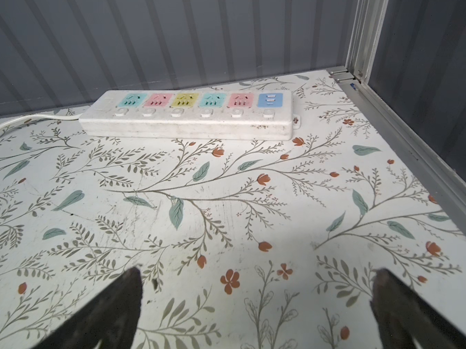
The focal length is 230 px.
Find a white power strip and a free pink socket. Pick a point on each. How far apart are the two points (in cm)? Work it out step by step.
White power strip: pixel (142, 114), depth ≈ 32.3 cm
Free pink socket: pixel (241, 99), depth ≈ 33.5 cm
Difference in the image plane ≈ 13.7 cm
Depth difference = 33.5 − 32.3 = 1.2 cm
Total distance = √(difference in the image plane² + depth difference²) = √(13.7² + 1.2²) = 13.8 cm
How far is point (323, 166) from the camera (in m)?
0.274
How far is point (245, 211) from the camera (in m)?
0.238
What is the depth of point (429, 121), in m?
0.334
